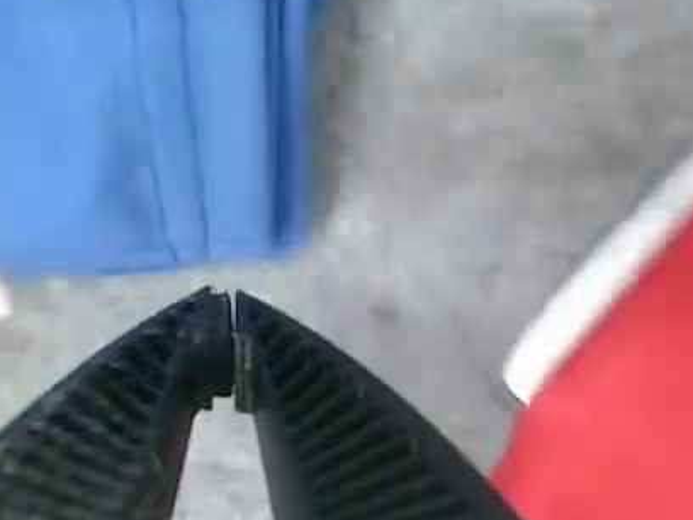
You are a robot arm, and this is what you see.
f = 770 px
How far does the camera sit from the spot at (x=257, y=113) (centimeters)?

13.2

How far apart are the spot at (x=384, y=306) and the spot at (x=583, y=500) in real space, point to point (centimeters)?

5.2

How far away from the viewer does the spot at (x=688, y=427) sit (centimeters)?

13.3

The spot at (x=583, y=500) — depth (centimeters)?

14.1

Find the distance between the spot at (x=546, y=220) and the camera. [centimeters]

15.6

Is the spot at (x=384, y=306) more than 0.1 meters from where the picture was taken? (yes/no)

yes

